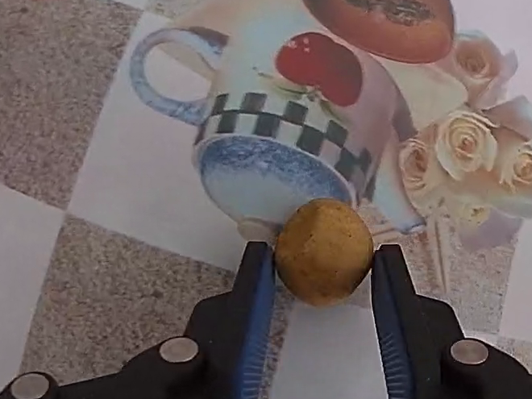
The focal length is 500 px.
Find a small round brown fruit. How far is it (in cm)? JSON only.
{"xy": [324, 244], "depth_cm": 11.4}
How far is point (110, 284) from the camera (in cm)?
11.6
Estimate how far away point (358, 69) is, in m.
0.147
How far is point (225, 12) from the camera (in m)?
0.141
